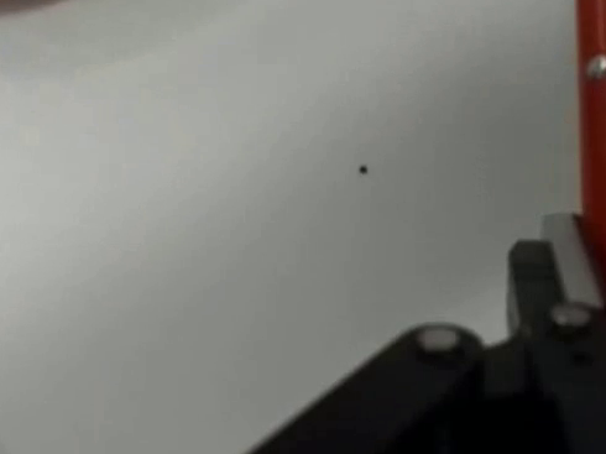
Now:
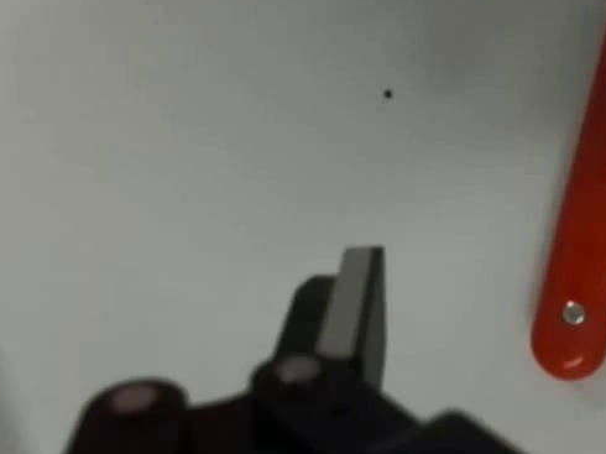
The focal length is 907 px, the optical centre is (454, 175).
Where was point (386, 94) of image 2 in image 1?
[361, 171]
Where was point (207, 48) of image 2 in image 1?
[189, 155]
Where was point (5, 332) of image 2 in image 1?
out of view
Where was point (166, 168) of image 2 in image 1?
[165, 276]
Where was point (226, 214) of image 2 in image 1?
[229, 310]
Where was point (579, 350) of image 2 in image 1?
hidden
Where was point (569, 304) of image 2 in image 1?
hidden
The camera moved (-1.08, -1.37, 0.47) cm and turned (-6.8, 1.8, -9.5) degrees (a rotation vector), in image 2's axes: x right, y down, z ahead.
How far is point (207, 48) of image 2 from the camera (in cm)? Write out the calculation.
Same point in image 1: (189, 155)
Lens distortion: small
Corrected for the turn = (189, 155) rotated by (6.8, -1.8, 9.5) degrees = (170, -1)
Shift in y = -1 - 48 = -49 px
Pixels from centre = -1 - 175 = -176 px
Depth = (focal length · move down - pixels from centre · move ahead) / shift = (907 · (-1.37) - (-176) · 0.47) / (-49) = (-1242.59 - (-82.72)) / (-49) = -1159.87 / (-49) = 23.7 cm
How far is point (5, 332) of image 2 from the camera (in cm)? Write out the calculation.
Same point in image 1: out of view, so can't triangulate
Depth ≈ 25.0 cm
